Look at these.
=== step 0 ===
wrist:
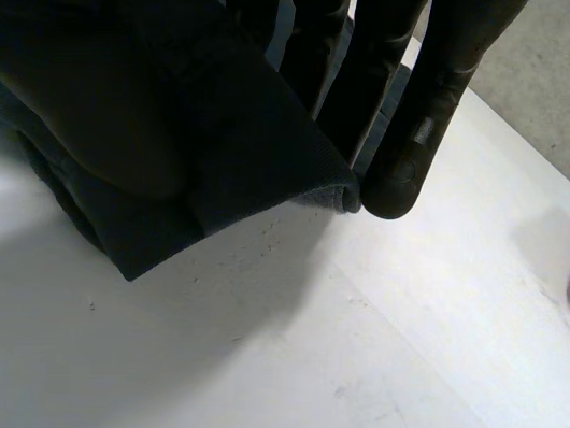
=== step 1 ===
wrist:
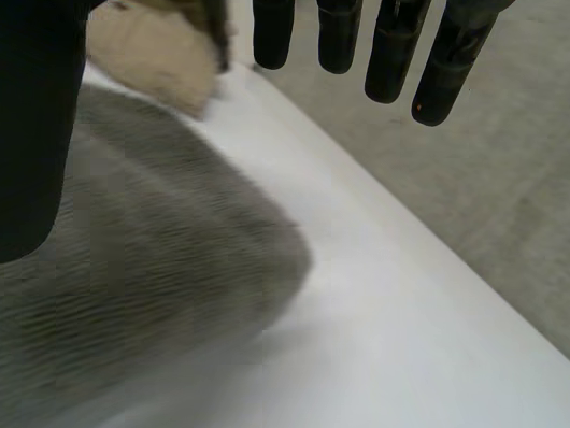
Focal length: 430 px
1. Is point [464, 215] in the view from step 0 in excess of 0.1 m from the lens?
Yes.
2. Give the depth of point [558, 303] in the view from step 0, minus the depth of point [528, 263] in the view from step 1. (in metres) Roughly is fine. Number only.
-0.29
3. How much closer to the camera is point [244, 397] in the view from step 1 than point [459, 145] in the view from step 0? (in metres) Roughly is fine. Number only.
0.20
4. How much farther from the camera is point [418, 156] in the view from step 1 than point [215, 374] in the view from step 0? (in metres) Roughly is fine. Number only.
0.57
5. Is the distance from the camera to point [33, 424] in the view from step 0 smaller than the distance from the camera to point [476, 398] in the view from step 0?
Yes.
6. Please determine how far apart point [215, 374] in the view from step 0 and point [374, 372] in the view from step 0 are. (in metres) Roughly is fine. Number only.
0.07
